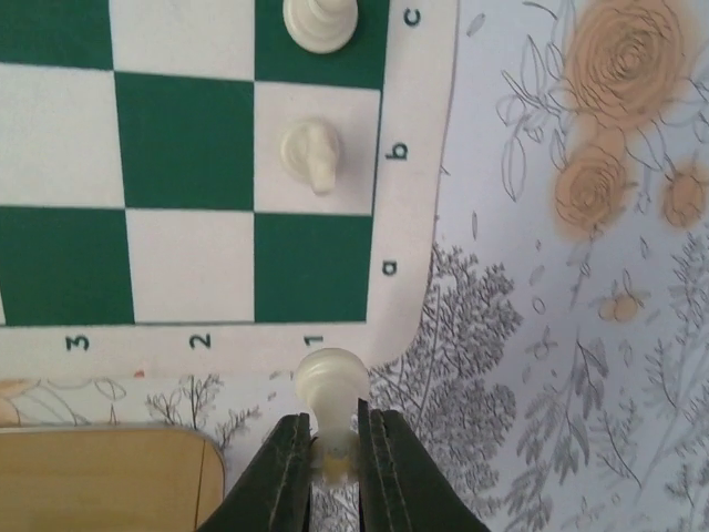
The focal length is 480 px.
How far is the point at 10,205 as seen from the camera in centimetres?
12.8

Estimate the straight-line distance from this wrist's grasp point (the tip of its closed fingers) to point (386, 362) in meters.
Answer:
0.076

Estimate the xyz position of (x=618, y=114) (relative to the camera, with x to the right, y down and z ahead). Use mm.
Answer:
(88, -50, 161)

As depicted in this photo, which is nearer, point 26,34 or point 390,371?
point 26,34

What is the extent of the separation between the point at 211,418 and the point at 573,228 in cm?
14.4

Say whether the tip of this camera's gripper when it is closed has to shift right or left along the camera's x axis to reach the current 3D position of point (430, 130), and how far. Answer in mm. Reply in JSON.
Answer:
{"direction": "right", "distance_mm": 26}

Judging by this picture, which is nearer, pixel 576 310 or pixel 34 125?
pixel 34 125

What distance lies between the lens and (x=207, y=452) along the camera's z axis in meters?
0.161

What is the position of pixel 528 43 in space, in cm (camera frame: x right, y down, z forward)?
(5.3, -6.8, 14.8)

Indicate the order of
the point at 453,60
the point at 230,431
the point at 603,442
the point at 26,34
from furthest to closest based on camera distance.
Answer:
the point at 603,442 > the point at 230,431 > the point at 453,60 > the point at 26,34

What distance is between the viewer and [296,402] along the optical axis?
169 mm

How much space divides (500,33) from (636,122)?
0.193 feet

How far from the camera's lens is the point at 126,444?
151 millimetres

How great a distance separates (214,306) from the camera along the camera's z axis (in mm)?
150

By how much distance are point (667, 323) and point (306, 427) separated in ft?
0.563

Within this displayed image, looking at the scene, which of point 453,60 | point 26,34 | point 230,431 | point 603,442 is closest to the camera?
point 26,34

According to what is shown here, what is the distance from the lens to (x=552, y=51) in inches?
5.91

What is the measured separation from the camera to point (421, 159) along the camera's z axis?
150 mm

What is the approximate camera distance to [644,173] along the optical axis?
170 millimetres

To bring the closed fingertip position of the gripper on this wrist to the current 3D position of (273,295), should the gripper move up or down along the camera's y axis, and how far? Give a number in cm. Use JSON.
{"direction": "up", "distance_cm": 2.5}

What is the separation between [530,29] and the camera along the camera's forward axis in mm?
146

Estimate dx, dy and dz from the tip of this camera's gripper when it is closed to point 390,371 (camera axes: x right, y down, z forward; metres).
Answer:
(0.015, 0.004, 0.078)

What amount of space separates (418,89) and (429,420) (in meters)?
0.120

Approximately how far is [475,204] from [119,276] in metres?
0.116

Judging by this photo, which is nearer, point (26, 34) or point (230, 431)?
point (26, 34)

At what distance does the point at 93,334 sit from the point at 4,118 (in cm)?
6.6

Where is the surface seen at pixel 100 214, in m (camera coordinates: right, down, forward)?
(-0.074, -0.015, 0.134)
